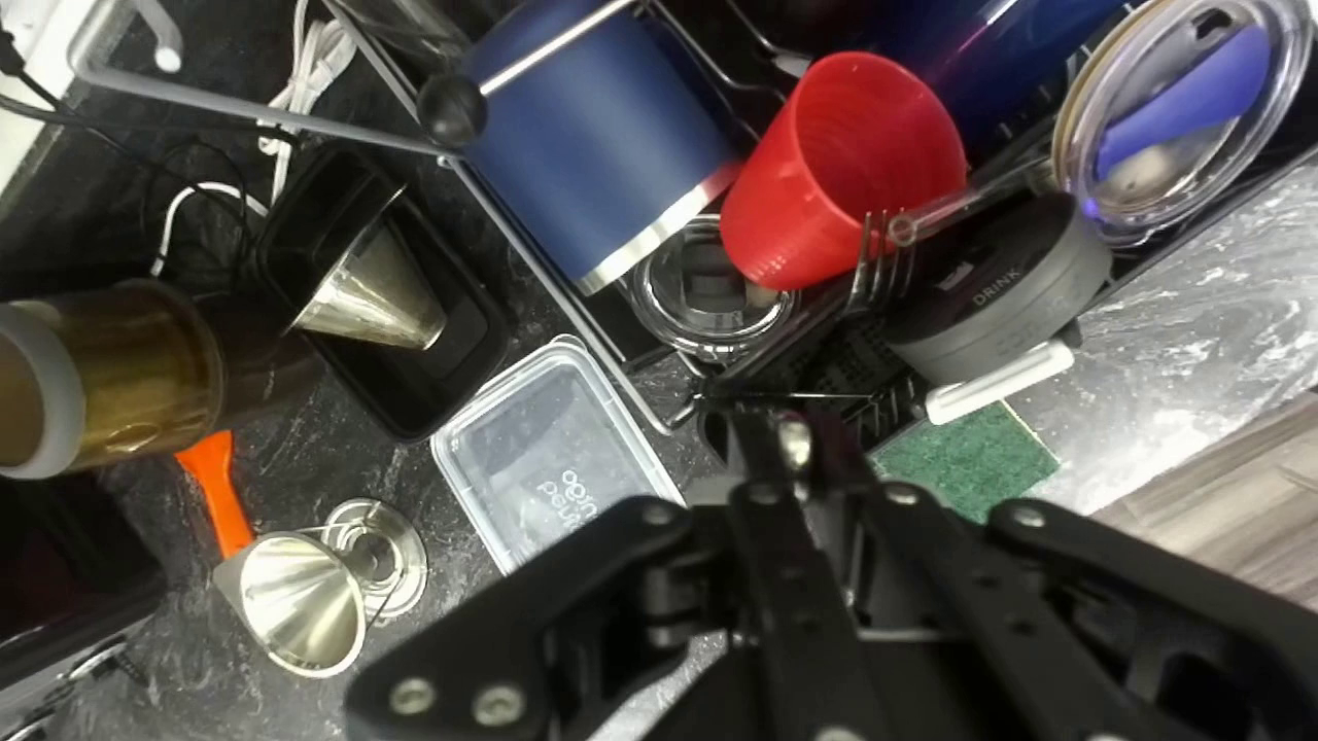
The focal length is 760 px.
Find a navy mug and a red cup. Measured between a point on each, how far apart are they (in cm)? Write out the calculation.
Navy mug: at (605, 161), depth ≈ 30.0 cm
Red cup: at (858, 152), depth ≈ 33.7 cm
Offset across the image ≈ 11.1 cm
Depth offset = 33.7 - 30.0 = 3.7 cm
Straight-line distance = √(offset across the image² + depth offset²) = √(11.1² + 3.7²) = 11.7 cm
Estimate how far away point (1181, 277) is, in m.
0.41
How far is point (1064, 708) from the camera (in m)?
0.07
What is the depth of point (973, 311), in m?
0.25
